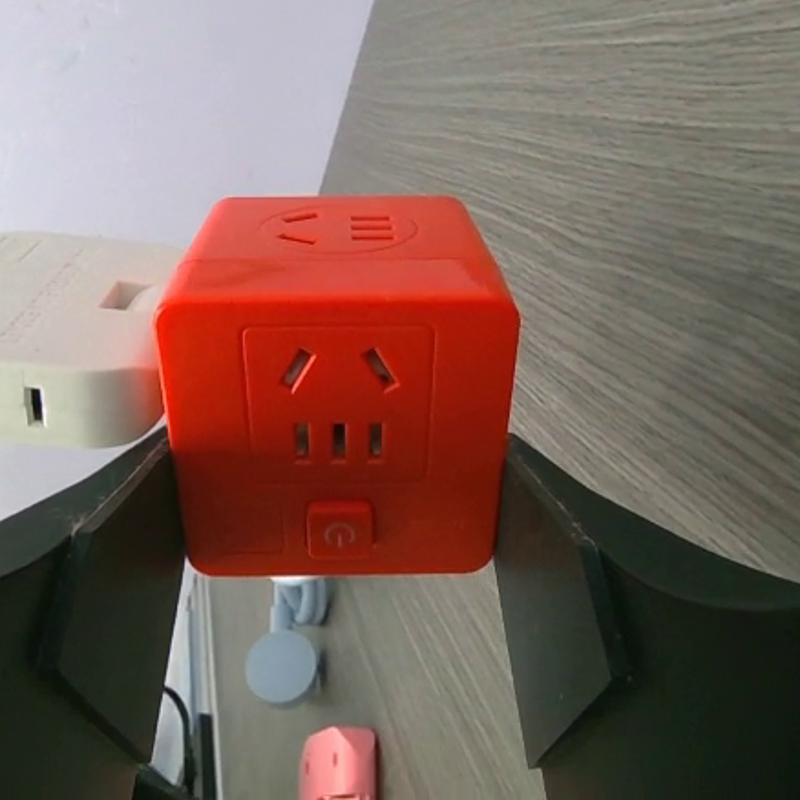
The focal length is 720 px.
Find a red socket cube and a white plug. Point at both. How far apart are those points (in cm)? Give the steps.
Red socket cube: at (338, 382), depth ≈ 11.7 cm
White plug: at (15, 340), depth ≈ 12.5 cm
Offset in the image plane ≈ 5.7 cm
Depth offset = 12.5 − 11.7 = 0.8 cm
Straight-line distance = √(offset in the image plane² + depth offset²) = √(5.7² + 0.8²) = 5.8 cm
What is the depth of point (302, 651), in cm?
36.4
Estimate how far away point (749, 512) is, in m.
0.148
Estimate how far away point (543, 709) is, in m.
0.106
